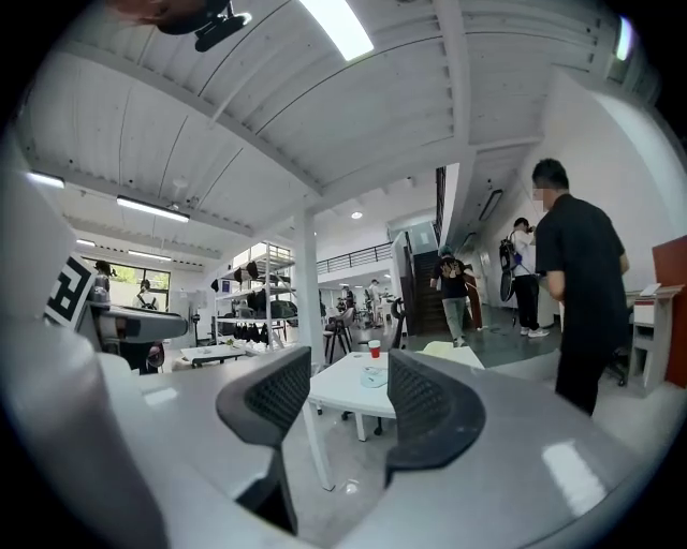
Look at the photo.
The distance between the lens and pixel <246, 294> is 7 ft.
The distance between the lens and pixel <480, 246> is 12 ft.
The distance between the lens and pixel <378, 127> is 4 ft.
The distance between the lens and pixel <331, 395> is 2 ft.
The distance between the lens and pixel <246, 247> is 11 ft.
